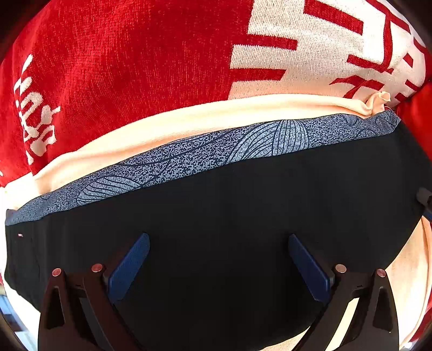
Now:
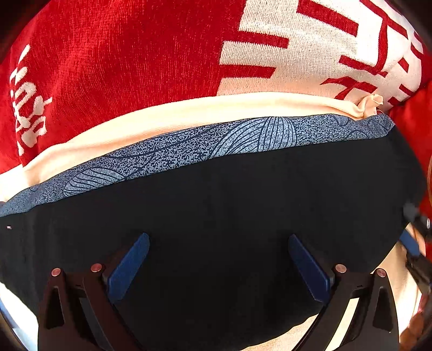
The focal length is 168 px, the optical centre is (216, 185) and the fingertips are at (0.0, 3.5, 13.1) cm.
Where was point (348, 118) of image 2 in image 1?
[357, 117]
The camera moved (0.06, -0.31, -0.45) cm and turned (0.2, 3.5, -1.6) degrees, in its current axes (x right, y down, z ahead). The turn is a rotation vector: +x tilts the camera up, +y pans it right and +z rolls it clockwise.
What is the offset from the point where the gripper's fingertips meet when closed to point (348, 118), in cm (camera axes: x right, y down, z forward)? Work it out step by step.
In image 1: (357, 117)
Lens distortion: too large to triangulate
Depth ≈ 13.6 cm
Right of the camera ≈ 15.2 cm
Down from the camera ≈ -7.7 cm
Offset = (right, down, depth) - fingertips = (15.2, -7.7, 13.6) - (0.0, 3.5, 13.1) = (15.2, -11.2, 0.5) cm
Between the fingers? no
